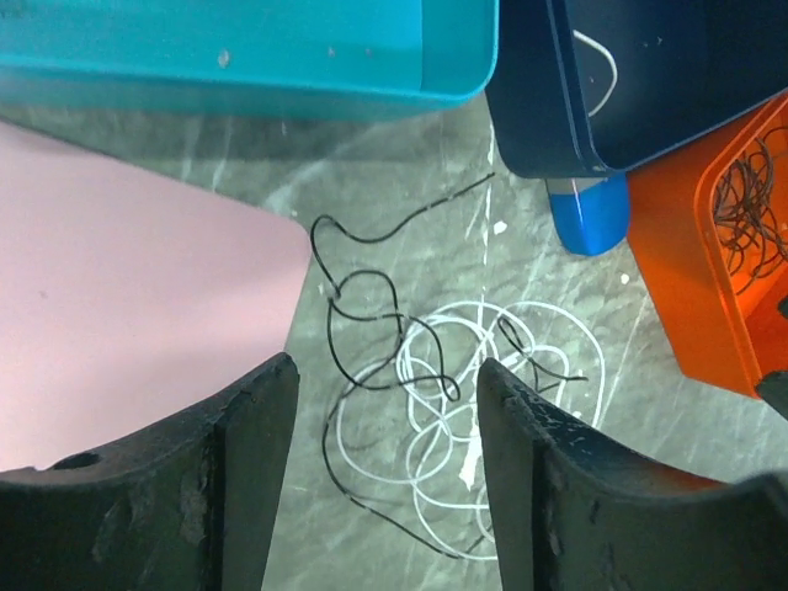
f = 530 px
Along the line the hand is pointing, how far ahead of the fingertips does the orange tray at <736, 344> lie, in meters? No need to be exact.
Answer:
0.11m.
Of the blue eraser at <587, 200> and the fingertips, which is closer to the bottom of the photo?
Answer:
The fingertips.
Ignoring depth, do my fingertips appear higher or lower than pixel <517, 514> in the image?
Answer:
Higher.
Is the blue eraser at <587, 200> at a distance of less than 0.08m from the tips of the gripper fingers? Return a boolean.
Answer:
False
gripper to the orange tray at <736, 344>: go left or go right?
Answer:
Right.
